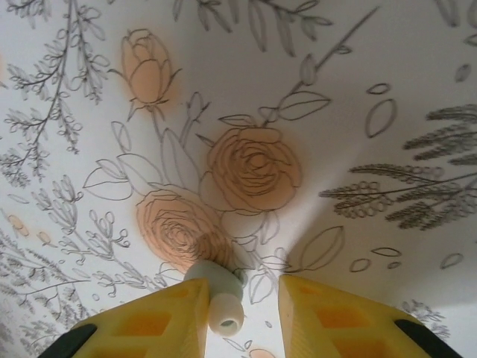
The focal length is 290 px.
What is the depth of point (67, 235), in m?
0.137
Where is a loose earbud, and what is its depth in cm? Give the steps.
Location: (215, 294)
Opposite edges: (202, 259), (239, 331)
Span in the image = √((239 - 202)² + (331 - 259)²) = 81 px
Physical span ≈ 2.7 cm
Depth = focal length · physical span / span in the image = 290 · 2.7 / 81 = 9.7 cm
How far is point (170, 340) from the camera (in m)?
0.057
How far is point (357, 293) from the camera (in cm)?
8.6
